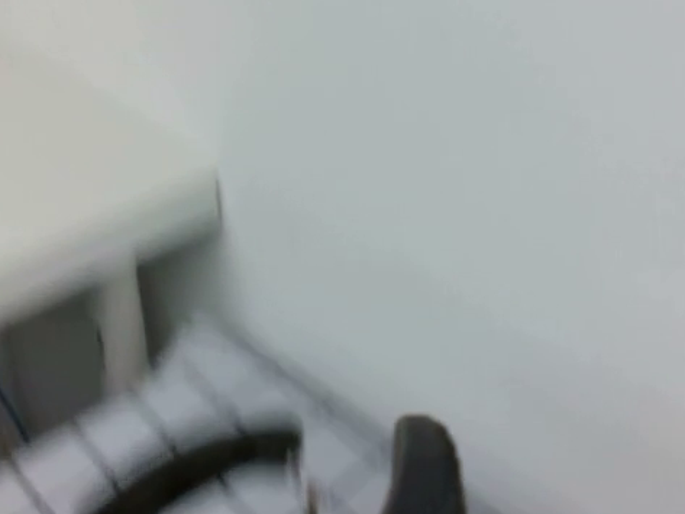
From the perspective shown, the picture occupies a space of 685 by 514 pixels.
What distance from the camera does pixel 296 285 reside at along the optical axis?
571 millimetres

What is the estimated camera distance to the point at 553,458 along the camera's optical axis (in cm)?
46.0

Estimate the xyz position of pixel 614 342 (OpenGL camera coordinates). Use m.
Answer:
(0.123, -0.038, -0.406)

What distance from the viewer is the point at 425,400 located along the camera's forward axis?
0.52m

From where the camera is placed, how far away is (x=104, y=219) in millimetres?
548

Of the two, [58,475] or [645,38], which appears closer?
[645,38]

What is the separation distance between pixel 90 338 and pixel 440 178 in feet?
1.19

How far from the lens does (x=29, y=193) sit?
0.57m

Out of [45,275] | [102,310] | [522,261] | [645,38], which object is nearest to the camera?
[645,38]

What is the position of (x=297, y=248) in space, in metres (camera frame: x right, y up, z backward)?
(-0.029, 0.006, -0.555)

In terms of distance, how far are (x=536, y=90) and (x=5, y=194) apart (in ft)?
1.17

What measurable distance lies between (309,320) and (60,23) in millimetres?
320

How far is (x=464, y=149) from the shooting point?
42.6 centimetres

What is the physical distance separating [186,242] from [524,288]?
12.11 inches

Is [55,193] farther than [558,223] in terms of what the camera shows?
Yes

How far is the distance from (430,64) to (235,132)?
17.8 cm

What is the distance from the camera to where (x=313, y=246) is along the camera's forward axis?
0.54m

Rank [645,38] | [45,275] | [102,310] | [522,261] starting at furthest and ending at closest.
[102,310]
[45,275]
[522,261]
[645,38]

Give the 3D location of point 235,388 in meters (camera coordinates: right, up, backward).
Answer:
(-0.071, -0.088, -0.576)

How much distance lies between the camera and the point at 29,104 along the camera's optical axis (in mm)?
673

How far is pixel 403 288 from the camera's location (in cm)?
49.6

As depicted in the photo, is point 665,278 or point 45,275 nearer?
point 665,278

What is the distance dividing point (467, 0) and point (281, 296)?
0.26 metres
